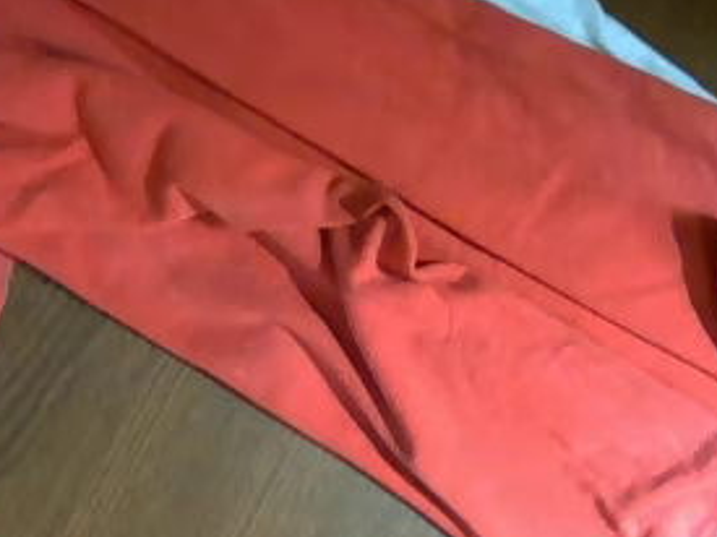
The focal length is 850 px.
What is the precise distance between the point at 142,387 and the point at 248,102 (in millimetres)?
108

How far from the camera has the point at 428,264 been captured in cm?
31.8

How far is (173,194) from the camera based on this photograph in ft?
0.966

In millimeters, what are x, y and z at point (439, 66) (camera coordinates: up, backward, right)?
(76, -324, 30)

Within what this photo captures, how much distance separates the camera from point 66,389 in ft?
0.949

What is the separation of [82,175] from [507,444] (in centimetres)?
18.6

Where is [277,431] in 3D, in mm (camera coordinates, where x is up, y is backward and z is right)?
(-60, -309, -30)

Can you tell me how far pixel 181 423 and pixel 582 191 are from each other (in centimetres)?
17.8

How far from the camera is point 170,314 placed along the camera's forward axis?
297 mm

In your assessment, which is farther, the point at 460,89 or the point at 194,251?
the point at 460,89

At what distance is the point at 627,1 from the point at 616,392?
0.160 meters

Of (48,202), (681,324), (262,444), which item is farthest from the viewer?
(681,324)

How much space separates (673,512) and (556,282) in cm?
10.9

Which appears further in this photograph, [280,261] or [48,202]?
[280,261]

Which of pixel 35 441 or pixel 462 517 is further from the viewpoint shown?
pixel 462 517

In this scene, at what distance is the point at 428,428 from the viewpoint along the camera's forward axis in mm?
317

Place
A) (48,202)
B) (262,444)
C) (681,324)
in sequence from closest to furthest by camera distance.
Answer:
(48,202) → (262,444) → (681,324)

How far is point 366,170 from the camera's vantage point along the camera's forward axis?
12.34 inches

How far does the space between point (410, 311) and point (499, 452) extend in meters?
0.067

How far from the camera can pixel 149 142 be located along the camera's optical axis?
0.292 m

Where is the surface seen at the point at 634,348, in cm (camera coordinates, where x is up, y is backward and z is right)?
(-3.2, -34.2, 11.1)

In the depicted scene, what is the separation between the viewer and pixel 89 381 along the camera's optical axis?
0.292m

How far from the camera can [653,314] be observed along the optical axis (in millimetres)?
344
